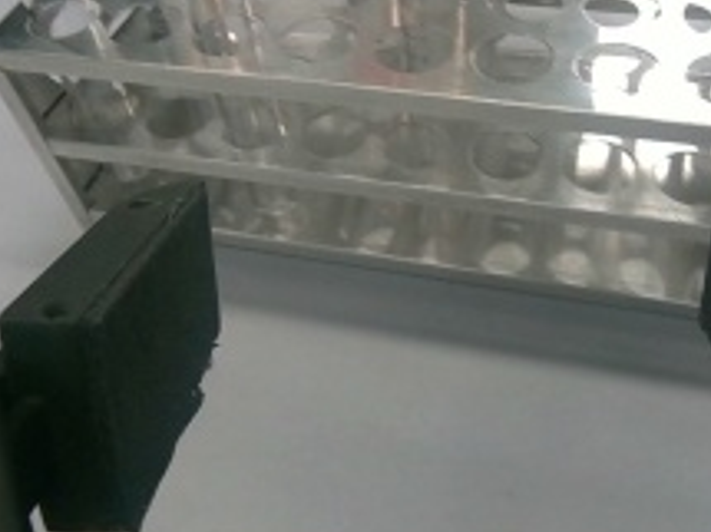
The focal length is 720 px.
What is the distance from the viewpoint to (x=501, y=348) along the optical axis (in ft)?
0.65

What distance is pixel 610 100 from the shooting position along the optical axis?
0.480 ft

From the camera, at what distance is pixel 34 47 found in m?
0.18

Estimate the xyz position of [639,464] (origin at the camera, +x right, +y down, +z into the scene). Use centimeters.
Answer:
(7.0, 4.9, 17.4)

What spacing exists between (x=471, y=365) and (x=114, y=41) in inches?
4.90

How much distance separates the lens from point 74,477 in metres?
0.08

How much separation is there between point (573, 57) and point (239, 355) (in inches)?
4.69

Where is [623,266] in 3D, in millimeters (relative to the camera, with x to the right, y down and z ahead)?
(77, 0, 200)

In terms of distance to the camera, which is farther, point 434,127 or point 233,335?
point 233,335

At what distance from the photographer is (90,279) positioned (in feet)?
0.26

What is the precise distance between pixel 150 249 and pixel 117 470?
0.03 meters

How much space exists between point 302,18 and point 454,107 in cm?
4.9

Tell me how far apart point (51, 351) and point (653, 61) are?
13.6 centimetres

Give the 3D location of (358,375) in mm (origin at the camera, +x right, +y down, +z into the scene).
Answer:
(1, 30, 198)

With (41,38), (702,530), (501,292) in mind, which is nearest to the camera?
(702,530)

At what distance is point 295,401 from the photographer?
0.20m

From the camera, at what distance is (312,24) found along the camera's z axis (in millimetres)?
175

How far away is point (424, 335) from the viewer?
20.3cm

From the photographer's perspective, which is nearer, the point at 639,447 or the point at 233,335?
the point at 639,447

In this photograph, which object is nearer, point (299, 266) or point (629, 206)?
point (629, 206)

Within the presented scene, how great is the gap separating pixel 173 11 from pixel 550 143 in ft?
0.33

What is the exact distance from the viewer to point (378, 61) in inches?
6.43

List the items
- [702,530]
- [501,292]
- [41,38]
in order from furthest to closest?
[501,292] → [41,38] → [702,530]
